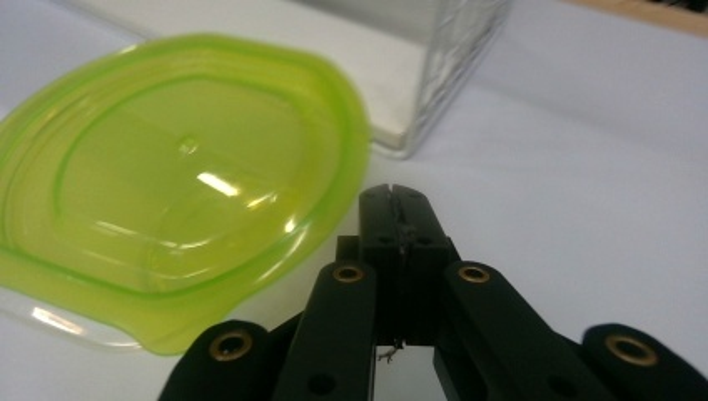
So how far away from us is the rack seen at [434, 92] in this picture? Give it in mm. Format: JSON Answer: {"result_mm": 199}
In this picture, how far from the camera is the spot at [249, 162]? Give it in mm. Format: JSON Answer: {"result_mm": 168}
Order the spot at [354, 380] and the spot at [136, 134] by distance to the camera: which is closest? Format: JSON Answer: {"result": "spot at [354, 380]"}
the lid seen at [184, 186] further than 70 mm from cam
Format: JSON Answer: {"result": true}
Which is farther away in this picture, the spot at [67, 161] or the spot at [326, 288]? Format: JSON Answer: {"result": "spot at [67, 161]"}
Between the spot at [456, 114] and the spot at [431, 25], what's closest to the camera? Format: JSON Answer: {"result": "spot at [456, 114]"}
